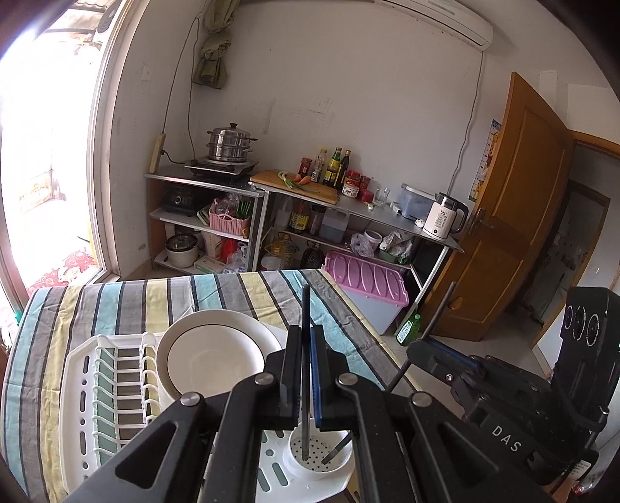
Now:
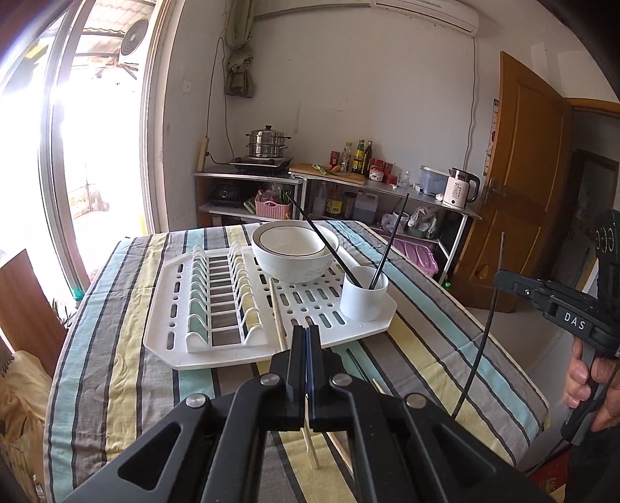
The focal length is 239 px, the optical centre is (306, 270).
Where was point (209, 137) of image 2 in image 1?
[166, 133]
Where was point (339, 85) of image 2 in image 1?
[322, 83]
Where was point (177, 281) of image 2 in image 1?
[82, 389]
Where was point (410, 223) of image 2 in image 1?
[382, 246]
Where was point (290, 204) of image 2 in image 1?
[248, 218]
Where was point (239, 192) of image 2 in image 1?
[194, 199]
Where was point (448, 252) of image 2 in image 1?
[421, 283]
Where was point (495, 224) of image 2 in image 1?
[476, 256]
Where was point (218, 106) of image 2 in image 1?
[181, 96]
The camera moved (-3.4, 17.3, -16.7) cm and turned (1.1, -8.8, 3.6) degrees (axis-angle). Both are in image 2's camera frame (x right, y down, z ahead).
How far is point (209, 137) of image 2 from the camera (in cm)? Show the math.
Match in image 1: (166, 133)
Lens distortion: too large to triangulate
Depth by eye ≈ 136.5 cm
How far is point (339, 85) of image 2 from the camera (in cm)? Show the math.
Match in image 1: (322, 83)
Lens distortion: too large to triangulate
Depth by eye ≈ 133.4 cm
